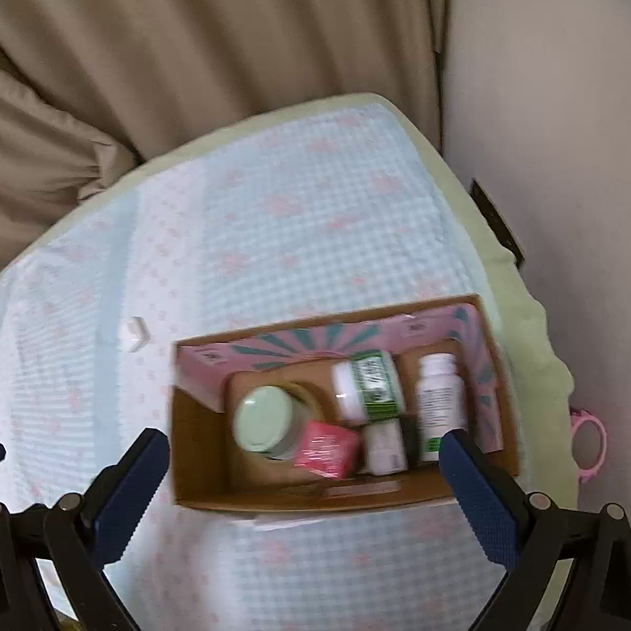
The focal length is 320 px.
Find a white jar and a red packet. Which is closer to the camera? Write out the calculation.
White jar: pixel (441, 391), depth ~ 28.4 cm
Red packet: pixel (328, 447), depth ~ 24.4 cm
Comparison: 24.4 < 28.4
Answer: red packet
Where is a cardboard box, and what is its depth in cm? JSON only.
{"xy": [216, 475], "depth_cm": 33.5}
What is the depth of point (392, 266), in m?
0.392
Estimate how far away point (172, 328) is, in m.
0.457
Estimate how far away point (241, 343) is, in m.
0.319
